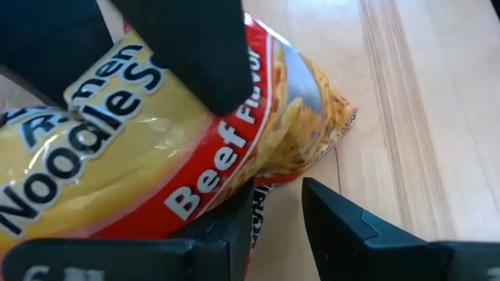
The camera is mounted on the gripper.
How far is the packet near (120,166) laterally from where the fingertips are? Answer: For the packet near (120,166): 4.0 centimeters to the left.
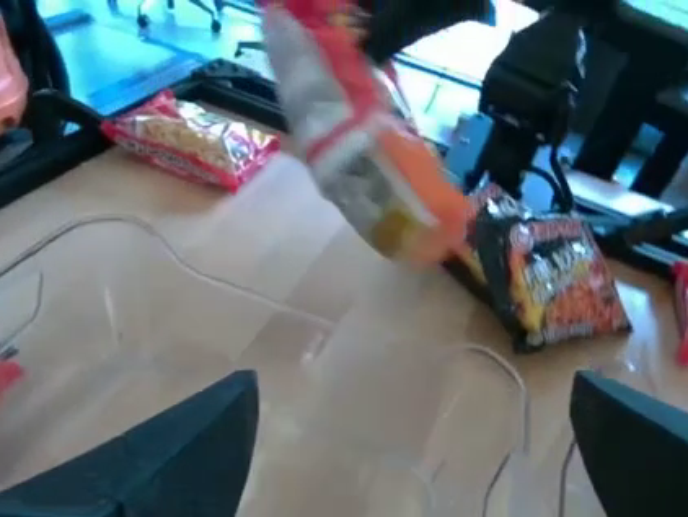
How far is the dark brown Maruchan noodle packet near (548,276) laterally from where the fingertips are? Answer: For the dark brown Maruchan noodle packet near (548,276): 13.5 centimeters to the right.
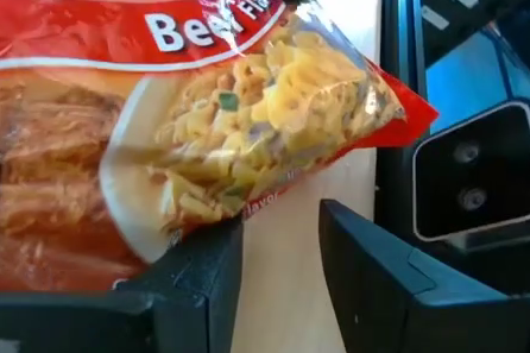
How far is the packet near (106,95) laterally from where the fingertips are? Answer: For the packet near (106,95): 4.1 centimeters to the left.
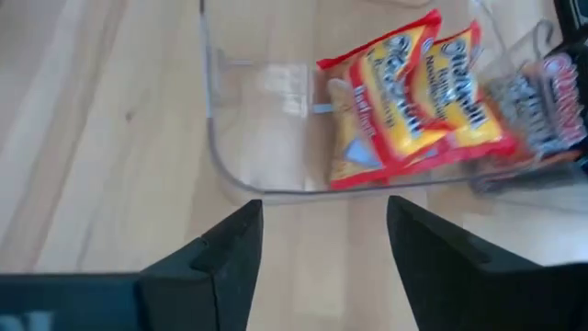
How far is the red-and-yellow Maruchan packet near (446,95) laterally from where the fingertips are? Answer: For the red-and-yellow Maruchan packet near (446,95): 10.7 centimeters to the right.
